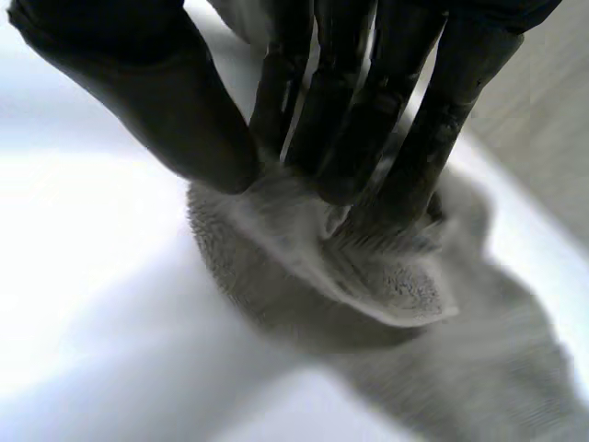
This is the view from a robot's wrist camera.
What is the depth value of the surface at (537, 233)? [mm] 538 mm
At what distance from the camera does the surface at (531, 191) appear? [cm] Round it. 62 cm
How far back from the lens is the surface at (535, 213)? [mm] 590 mm
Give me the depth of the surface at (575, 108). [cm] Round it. 57 cm
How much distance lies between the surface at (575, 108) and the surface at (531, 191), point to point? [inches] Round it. 6 in
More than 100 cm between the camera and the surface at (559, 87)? No
